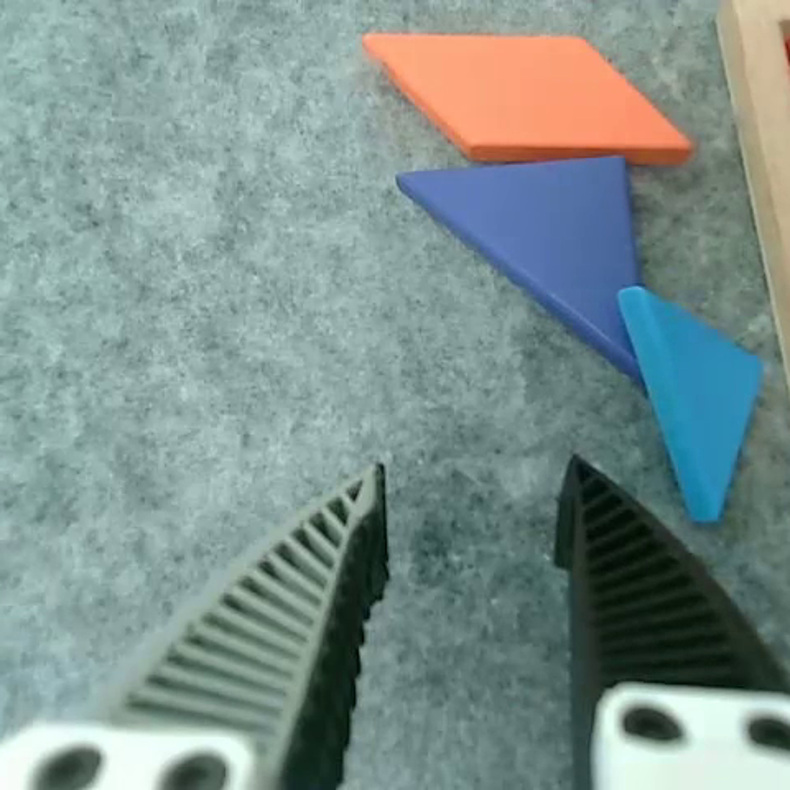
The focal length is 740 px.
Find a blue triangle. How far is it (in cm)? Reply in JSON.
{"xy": [690, 385], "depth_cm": 14.1}
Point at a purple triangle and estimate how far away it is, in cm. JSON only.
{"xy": [548, 231], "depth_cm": 15.0}
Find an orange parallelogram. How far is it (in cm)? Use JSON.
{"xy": [525, 96], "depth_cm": 15.8}
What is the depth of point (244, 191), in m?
0.160
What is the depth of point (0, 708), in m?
0.139
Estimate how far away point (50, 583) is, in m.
0.143
